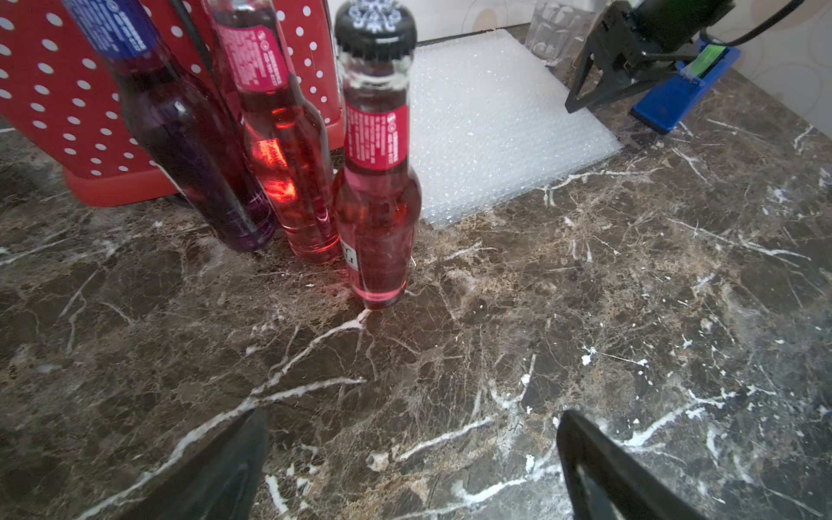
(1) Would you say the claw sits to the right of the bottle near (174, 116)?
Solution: yes
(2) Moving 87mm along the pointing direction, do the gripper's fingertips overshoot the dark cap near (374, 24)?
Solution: yes
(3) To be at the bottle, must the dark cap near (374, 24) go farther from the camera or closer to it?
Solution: farther
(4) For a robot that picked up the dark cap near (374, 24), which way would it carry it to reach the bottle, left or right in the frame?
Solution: left
